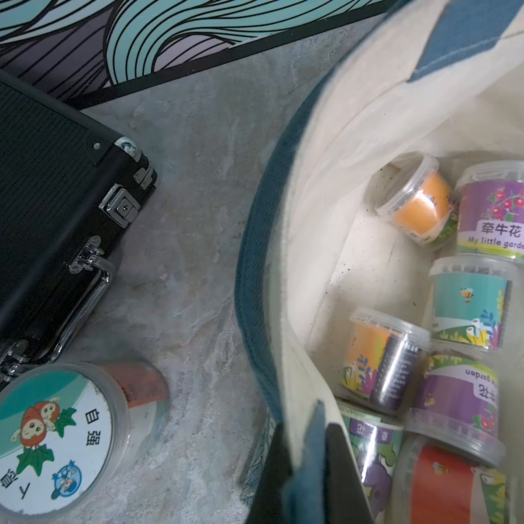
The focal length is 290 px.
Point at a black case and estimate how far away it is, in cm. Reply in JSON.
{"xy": [22, 188], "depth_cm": 24.2}
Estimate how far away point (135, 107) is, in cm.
33.4
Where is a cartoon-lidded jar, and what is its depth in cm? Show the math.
Pixel: (72, 422)
Opposite edges: (23, 373), (108, 481)
Apparent span = √((108 - 23)² + (481 - 373)²) = 137 px
Physical span ≈ 8.2 cm
Distance = focal length × physical span / apparent span = 290 × 8.2 / 137 = 17.4 cm
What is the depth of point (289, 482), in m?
0.066
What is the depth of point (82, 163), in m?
0.246
